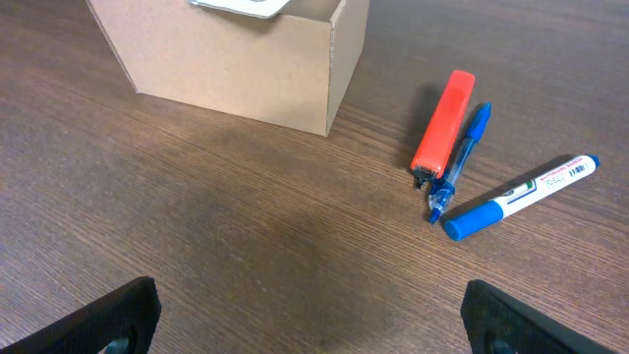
[request] how far ahead along the gripper direction is the orange marker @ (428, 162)
A rough figure will do.
[reply] Close to 13 cm.
[request] Where's the orange marker relative to the claw, left or right?
[reply] Looks like right.
